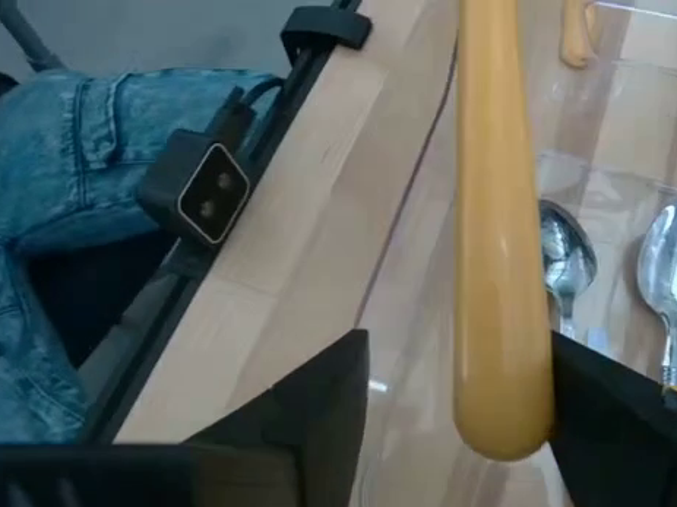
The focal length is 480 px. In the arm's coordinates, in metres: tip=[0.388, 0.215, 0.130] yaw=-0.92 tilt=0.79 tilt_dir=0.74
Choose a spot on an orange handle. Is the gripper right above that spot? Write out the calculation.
Orange handle: at (500, 250)
Spot straight below the gripper: (450, 345)
Error right in the picture ≈ 0.010 m
Error up in the picture ≈ 0.014 m
Picture right, in the arm's axes = (cos(yaw), sin(yaw)) = (cos(-0.92), sin(-0.92)) = (0.606, -0.796)
Picture up, in the arm's axes = (-sin(yaw), cos(yaw)) = (0.796, 0.606)
Move = error right × picture right + error up × picture up = 0.010 × (0.606, -0.796) + 0.014 × (0.796, 0.606) = (0.017, 0.001) m
Goal = tip + move = (0.388, 0.215) + (0.017, 0.001) = (0.405, 0.216) m
Length of the move = √(0.017² + 0.001²) = 0.017 m
Lined up (within 0.02 m)? 0.017 < 0.02, so yes
